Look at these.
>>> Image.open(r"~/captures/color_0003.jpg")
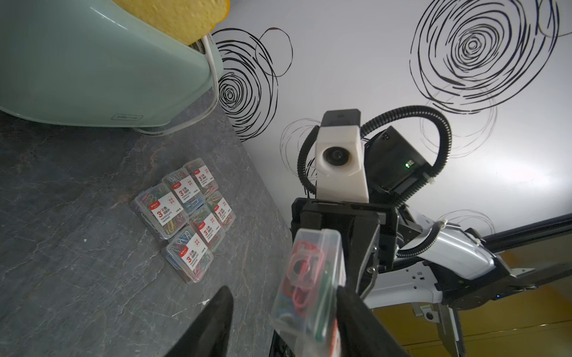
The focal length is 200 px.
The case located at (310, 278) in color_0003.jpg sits 9.2 centimetres from the camera.
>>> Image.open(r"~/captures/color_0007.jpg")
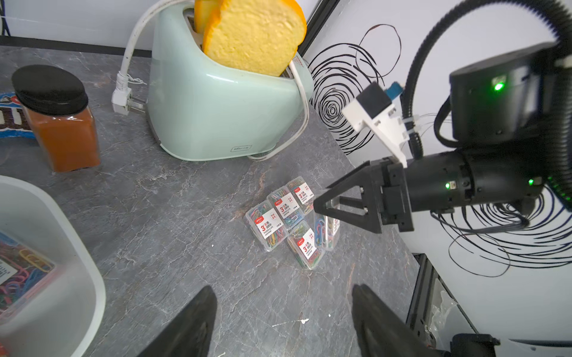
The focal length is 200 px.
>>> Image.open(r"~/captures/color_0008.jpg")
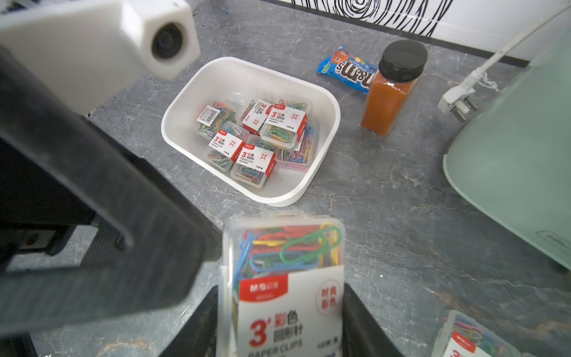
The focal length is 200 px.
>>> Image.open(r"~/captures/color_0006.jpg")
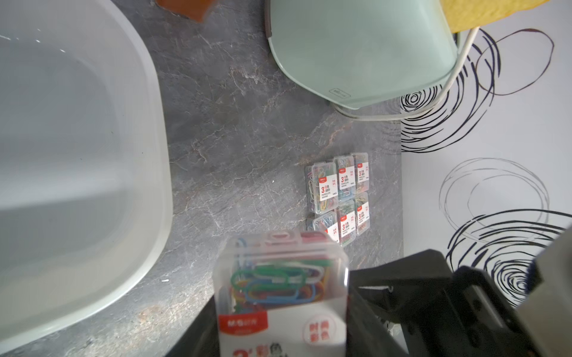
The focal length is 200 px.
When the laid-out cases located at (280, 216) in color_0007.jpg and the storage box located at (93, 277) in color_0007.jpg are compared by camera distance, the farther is the laid-out cases.
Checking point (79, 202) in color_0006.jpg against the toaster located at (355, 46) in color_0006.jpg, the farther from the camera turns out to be the toaster located at (355, 46) in color_0006.jpg.
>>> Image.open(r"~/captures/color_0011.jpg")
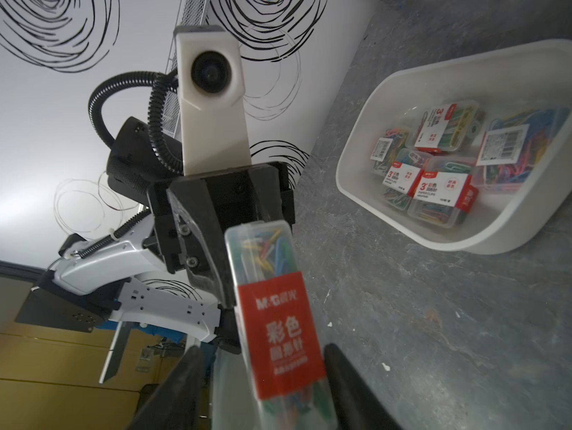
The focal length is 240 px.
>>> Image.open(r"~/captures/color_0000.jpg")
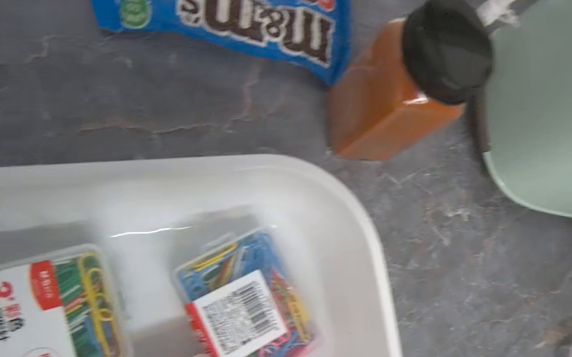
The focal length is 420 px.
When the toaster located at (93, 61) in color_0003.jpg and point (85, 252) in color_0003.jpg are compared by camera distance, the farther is point (85, 252) in color_0003.jpg.
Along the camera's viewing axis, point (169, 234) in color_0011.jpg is 16.5 centimetres out.
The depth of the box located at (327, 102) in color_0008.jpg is 26.0 centimetres.
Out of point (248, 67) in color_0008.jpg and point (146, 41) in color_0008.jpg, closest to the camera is point (146, 41) in color_0008.jpg.
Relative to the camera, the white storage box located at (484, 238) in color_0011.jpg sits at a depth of 19.2 centimetres.
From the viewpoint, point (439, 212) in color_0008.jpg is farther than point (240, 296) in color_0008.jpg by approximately 17.7 centimetres.
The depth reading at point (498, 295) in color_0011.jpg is 23.1 centimetres.
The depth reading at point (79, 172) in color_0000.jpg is 16.7 centimetres.
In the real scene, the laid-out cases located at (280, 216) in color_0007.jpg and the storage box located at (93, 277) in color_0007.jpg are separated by 24.3 centimetres, point to point.
